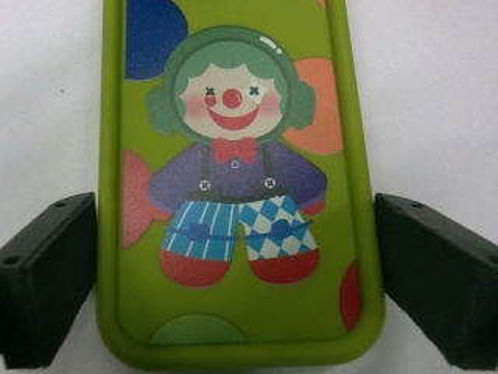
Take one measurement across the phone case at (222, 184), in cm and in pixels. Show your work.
True size ≈ 7.0 cm
Edge pixels: (100, 184), (368, 184)
Apparent size = 368 − 100 = 268 px
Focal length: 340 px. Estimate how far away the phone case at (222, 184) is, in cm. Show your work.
Distance = focal length × true size / apparent size = 340 × 7.0 / 268 = 8.9 cm
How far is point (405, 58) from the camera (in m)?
0.119
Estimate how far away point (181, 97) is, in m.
0.092
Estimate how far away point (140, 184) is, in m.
0.089
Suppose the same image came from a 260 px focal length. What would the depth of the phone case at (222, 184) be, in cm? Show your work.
Distance = focal length × true size / apparent size = 260 × 7.0 / 268 = 6.8 cm
